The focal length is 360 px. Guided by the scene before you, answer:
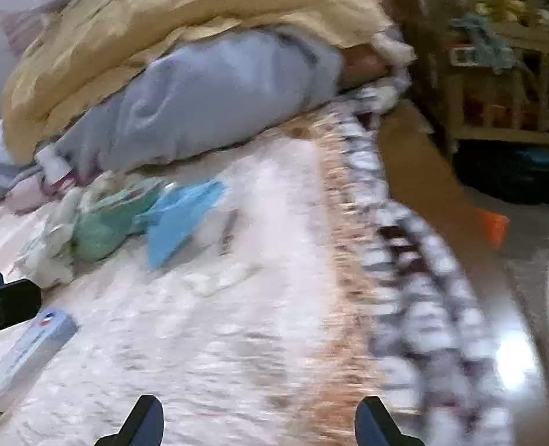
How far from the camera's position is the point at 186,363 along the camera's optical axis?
0.624ft

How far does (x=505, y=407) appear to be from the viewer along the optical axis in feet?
0.407

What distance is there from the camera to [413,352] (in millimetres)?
154

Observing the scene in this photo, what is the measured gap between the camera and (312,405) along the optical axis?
14.7 cm

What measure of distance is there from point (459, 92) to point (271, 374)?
3.020 ft

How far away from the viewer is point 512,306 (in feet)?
0.588

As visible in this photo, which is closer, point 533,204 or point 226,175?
point 226,175

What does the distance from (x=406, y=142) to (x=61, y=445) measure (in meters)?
0.414

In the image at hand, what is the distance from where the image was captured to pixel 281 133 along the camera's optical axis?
1.350 feet

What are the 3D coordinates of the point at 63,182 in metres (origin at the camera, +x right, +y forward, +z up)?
(-0.358, 0.545, 0.090)

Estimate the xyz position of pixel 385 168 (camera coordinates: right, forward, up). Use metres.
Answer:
(0.105, 0.332, 0.056)

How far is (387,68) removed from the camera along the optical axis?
44.9cm

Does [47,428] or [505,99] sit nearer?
[47,428]

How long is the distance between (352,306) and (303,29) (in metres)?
0.320

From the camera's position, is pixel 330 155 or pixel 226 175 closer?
pixel 330 155

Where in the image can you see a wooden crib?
(530, 45)

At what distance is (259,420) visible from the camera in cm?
15.2

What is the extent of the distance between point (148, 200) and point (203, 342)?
7.97 inches
